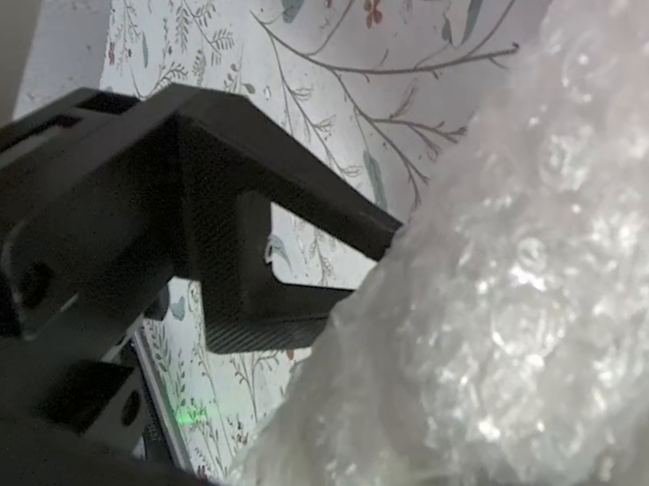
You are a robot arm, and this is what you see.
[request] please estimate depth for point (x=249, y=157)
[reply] That's 14.1 cm.
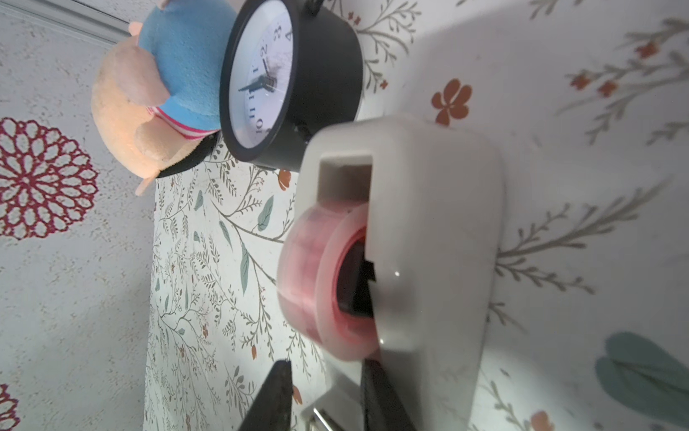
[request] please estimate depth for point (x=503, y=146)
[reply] That's 10.2 cm.
